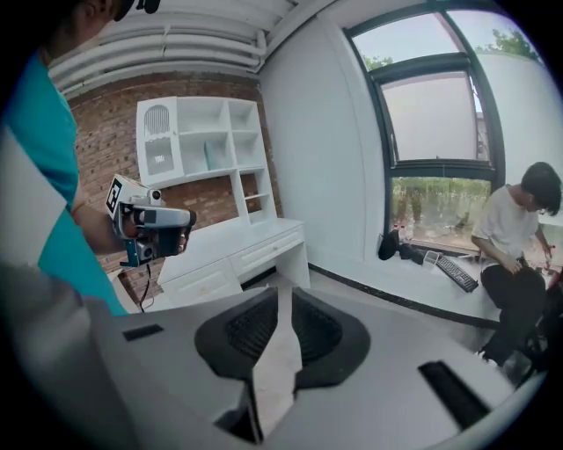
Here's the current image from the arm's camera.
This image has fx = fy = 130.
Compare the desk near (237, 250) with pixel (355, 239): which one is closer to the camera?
desk near (237, 250)
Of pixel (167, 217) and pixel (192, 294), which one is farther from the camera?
pixel (192, 294)
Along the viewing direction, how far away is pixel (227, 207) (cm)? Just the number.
128.8
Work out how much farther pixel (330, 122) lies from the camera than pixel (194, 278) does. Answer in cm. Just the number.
27.7
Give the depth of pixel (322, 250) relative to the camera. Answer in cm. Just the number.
135.6
